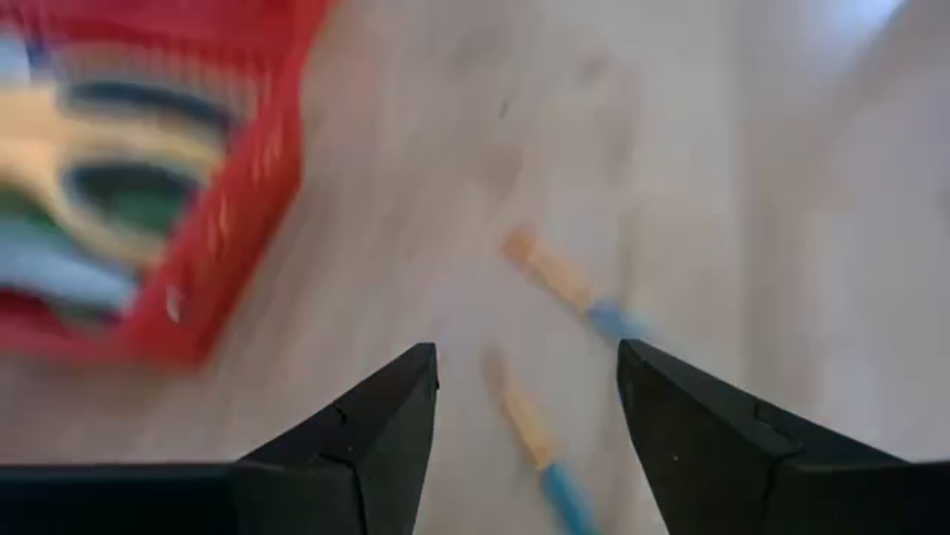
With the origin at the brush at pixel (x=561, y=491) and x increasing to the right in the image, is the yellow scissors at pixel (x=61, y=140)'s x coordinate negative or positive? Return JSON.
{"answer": "negative"}

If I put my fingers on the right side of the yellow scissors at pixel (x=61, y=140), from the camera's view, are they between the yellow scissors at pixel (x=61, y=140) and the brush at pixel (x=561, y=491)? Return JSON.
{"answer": "yes"}

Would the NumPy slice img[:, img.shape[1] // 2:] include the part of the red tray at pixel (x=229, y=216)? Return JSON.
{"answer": "no"}

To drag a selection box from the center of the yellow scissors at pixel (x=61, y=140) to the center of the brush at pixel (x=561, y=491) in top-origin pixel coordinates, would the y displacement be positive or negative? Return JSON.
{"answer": "positive"}

